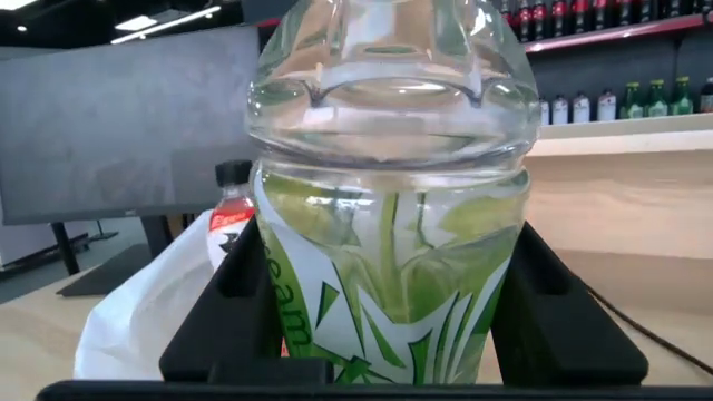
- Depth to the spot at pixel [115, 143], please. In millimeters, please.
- 615 mm
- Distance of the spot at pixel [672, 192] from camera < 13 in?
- No
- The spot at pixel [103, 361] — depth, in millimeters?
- 254 mm
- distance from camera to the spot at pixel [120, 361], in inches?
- 10.4 in
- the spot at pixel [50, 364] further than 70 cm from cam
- No
